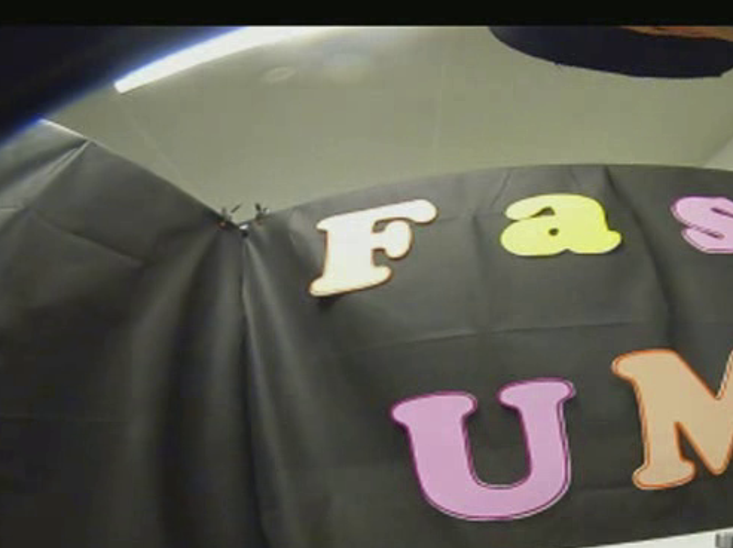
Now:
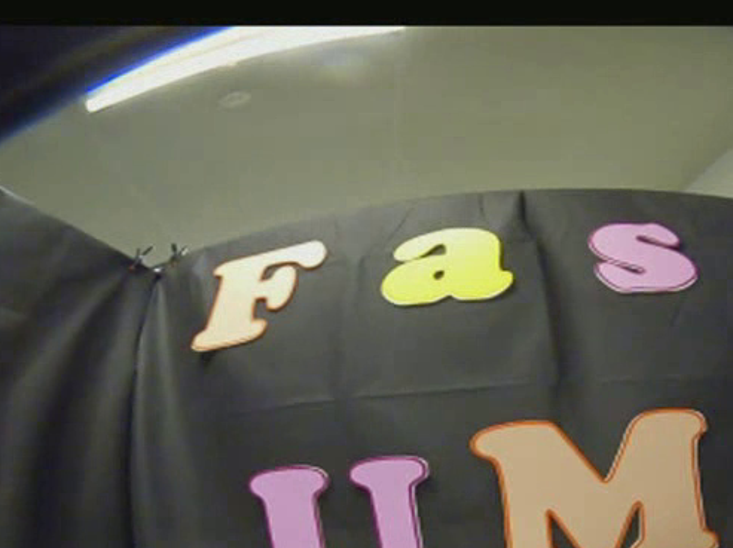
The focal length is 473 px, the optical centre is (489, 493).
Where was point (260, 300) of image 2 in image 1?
[378, 250]
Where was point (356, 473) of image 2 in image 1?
[505, 395]
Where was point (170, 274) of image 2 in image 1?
[258, 230]
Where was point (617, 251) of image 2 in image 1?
[698, 219]
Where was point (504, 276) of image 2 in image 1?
[613, 235]
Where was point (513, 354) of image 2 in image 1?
[631, 297]
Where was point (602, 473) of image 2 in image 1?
[715, 392]
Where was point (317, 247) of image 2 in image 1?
[425, 205]
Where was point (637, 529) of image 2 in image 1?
out of view
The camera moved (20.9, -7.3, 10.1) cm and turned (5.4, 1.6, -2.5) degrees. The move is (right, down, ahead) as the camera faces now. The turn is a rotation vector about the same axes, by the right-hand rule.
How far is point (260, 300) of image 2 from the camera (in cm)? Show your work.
In image 1: (378, 250)
Lens distortion: too large to triangulate
Depth ≈ 72.5 cm
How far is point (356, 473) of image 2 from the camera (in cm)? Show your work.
In image 1: (505, 395)
Lens distortion: too large to triangulate
Depth ≈ 69.1 cm
